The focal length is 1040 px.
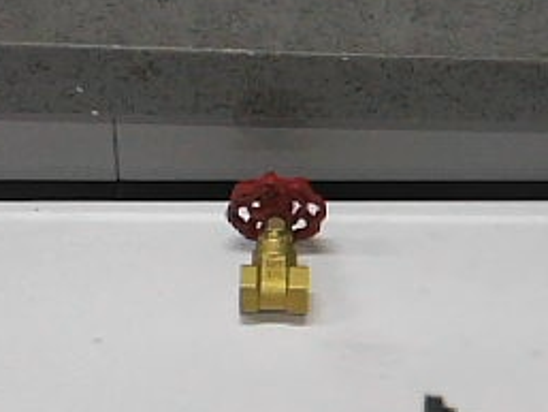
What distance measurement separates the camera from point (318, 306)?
531 millimetres

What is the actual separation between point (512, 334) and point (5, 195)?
0.292 m

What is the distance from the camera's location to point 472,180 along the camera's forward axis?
60.7cm

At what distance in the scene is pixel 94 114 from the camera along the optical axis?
569mm

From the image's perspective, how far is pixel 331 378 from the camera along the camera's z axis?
488mm

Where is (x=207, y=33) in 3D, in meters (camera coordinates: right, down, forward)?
(-0.033, -0.090, 0.559)

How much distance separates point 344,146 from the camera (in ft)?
1.944

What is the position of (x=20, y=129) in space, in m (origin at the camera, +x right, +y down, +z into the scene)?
(-0.133, -0.040, 0.587)

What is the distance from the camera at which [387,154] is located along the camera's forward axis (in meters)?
0.597

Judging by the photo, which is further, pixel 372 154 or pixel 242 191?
pixel 372 154

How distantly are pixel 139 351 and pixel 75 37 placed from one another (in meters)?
0.164

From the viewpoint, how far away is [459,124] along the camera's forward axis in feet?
1.866

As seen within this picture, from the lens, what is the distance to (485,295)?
1.760 ft

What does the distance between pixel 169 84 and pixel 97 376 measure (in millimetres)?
157

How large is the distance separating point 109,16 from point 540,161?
0.826ft

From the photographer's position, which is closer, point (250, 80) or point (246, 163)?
point (250, 80)

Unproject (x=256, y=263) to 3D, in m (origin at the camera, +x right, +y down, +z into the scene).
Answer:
(-0.008, 0.029, 0.525)

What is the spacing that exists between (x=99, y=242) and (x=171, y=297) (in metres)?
0.062

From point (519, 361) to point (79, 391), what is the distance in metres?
0.205

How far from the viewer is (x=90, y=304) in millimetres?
533
